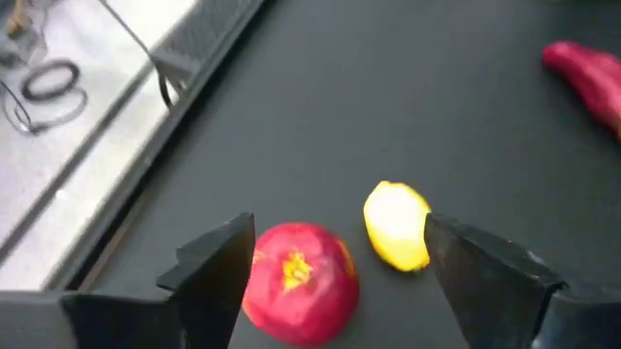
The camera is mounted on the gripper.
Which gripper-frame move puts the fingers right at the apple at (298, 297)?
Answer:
Measured from the fingertips in the gripper frame, the apple at (298, 297) lies 1.8 cm to the left, 6.6 cm down and 4.4 cm forward.
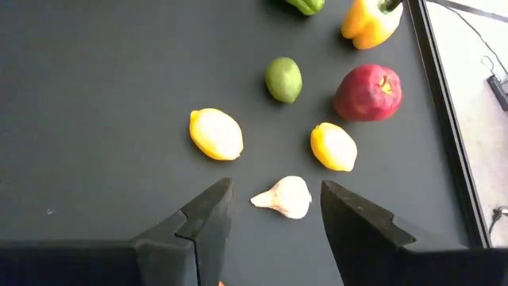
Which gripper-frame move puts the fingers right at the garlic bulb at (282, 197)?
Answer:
Measured from the fingertips in the gripper frame, the garlic bulb at (282, 197) lies 2.0 cm to the right, 10.2 cm down and 15.4 cm forward.
